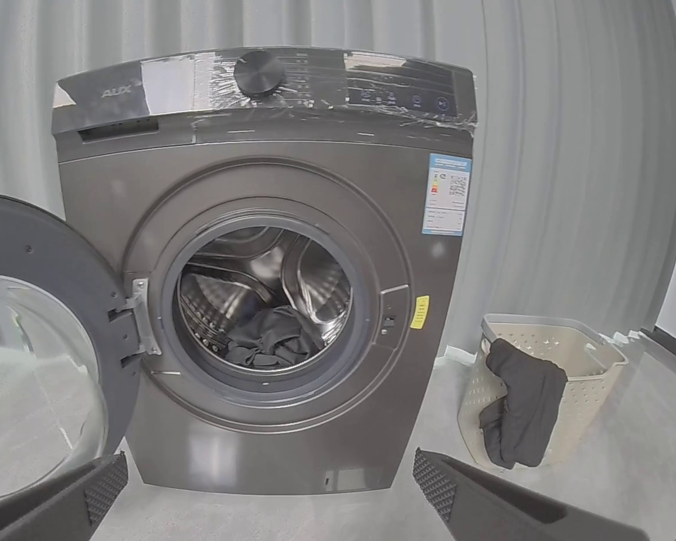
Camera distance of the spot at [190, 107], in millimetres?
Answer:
324
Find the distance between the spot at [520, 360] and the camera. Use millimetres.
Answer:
609
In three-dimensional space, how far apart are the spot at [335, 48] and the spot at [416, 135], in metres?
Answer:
0.155
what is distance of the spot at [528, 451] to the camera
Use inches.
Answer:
23.1
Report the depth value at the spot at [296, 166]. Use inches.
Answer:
15.2
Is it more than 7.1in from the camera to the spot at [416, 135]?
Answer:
yes
